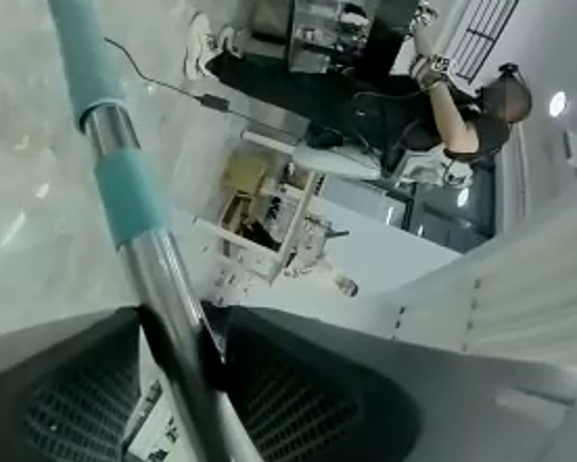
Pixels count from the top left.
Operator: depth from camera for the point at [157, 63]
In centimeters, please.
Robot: Around 98.3 centimeters.
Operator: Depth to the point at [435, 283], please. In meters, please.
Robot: Looks like 4.553 meters.
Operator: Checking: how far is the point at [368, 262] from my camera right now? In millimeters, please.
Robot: 5628 millimeters or so.
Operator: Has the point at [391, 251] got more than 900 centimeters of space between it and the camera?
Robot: no
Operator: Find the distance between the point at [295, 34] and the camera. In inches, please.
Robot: That's 58.3 inches.
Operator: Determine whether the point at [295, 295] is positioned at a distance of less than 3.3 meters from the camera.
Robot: no
